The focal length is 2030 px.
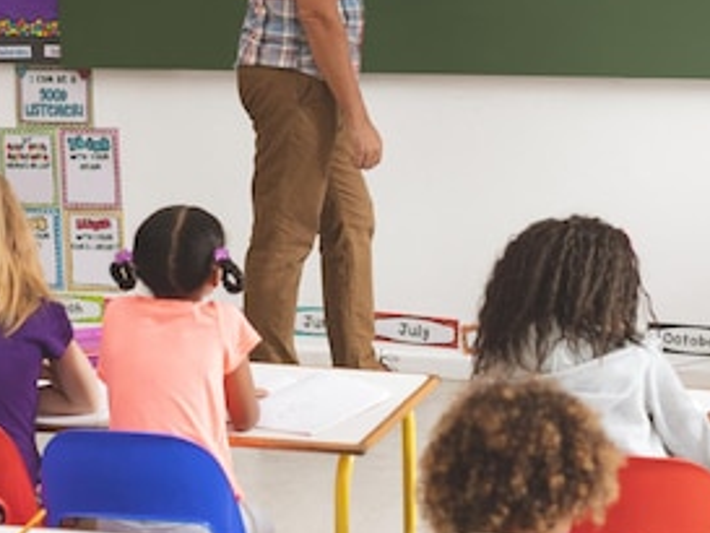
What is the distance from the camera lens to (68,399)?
3563 millimetres

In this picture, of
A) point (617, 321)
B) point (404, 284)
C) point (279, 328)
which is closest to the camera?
point (617, 321)

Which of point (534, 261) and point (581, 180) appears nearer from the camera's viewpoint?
point (534, 261)

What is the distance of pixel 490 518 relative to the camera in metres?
2.12

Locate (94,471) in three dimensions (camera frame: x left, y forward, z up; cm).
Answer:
(40, 314, -31)

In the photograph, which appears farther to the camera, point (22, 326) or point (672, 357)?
point (672, 357)

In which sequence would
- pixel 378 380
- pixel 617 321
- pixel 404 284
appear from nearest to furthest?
1. pixel 617 321
2. pixel 378 380
3. pixel 404 284

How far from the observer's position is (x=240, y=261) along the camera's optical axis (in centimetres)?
642

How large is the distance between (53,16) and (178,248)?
303 cm

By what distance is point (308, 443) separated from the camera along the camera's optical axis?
135 inches

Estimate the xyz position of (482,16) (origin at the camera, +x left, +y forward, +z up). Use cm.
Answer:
(-37, 586, 72)

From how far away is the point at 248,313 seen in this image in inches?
209

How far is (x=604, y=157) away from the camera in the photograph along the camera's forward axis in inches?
234

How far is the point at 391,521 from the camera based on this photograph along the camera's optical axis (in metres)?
4.79

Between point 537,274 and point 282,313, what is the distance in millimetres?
2240

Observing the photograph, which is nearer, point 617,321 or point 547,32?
point 617,321

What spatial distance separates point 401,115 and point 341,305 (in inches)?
31.9

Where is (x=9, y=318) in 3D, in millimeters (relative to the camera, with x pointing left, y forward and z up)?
(577, 3420, -86)

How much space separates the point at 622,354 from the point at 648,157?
292cm

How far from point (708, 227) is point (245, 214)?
4.67ft

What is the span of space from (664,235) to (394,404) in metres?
2.47

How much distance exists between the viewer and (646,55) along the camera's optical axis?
577 centimetres

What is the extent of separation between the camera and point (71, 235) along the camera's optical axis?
6.47m
